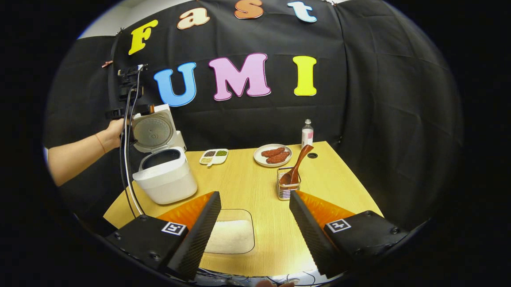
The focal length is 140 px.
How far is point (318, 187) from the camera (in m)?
0.465
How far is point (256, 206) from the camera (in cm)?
42.0
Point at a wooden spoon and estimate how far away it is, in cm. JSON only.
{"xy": [289, 179], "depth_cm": 43.9}
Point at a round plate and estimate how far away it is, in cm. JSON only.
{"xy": [269, 147], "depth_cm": 78.2}
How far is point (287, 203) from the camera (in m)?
0.417
